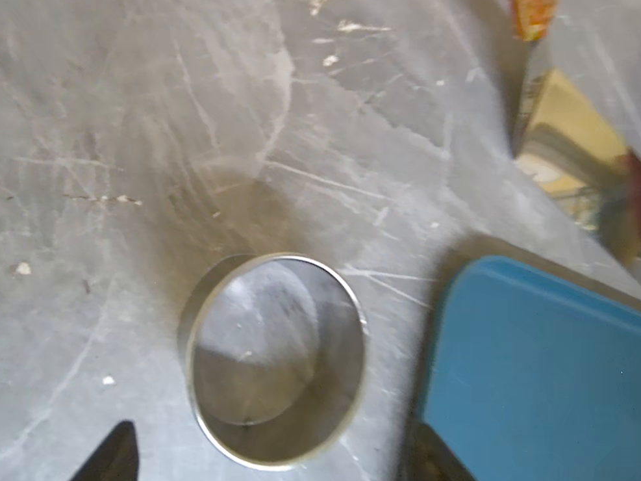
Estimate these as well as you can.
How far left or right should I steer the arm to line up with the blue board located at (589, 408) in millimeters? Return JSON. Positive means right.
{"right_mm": 186}

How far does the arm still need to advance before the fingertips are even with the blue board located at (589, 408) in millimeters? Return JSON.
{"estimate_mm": 110}

